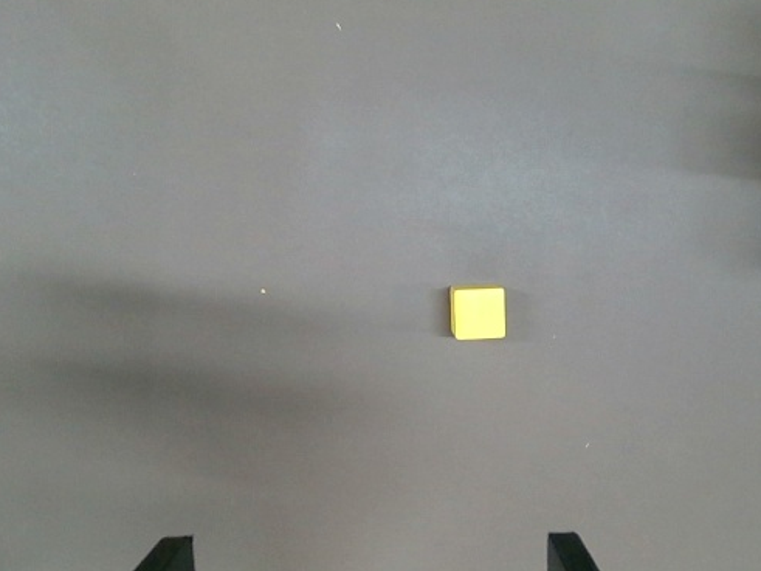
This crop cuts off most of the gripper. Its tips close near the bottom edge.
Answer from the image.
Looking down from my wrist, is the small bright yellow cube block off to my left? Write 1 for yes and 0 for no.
0
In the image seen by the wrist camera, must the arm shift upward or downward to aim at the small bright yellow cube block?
up
